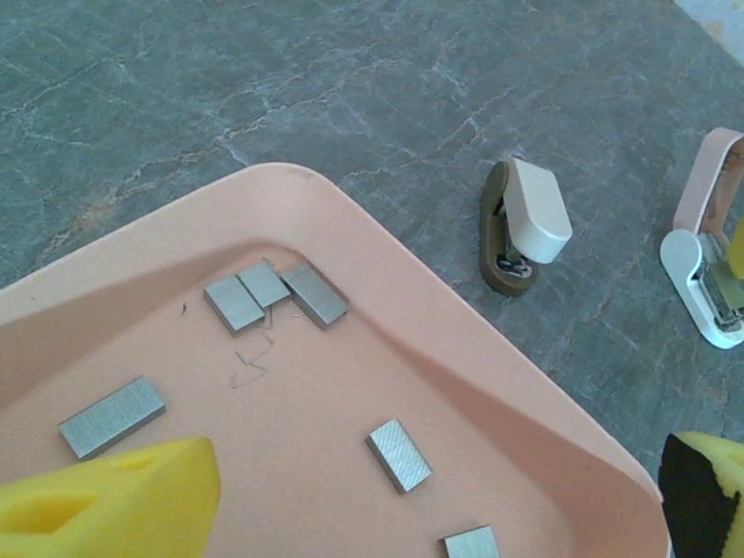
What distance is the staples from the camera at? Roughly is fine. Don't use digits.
eighteen centimetres
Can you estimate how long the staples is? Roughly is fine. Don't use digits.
two centimetres
